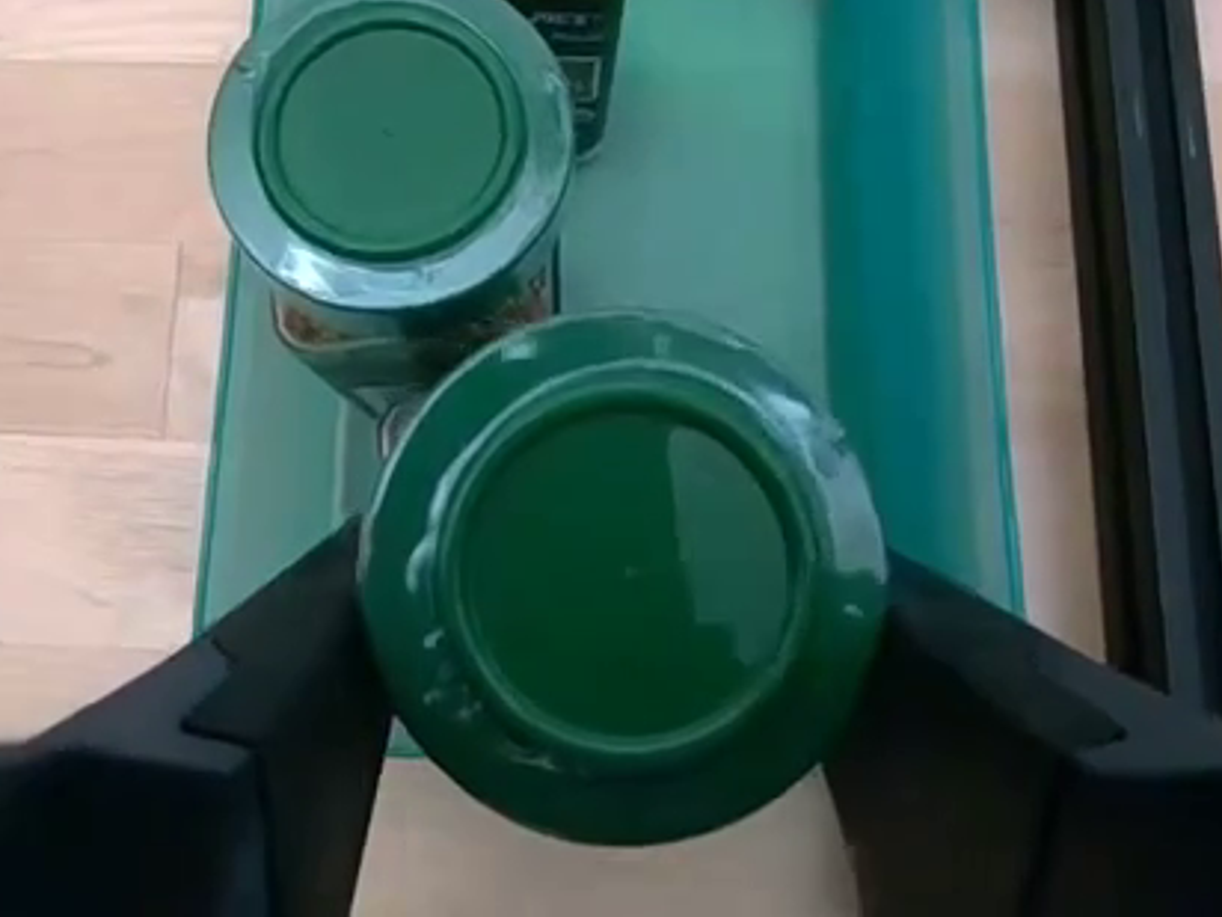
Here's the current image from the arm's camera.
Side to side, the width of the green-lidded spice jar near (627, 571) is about 43 millimeters.
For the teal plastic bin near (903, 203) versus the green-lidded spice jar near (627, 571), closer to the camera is the green-lidded spice jar.
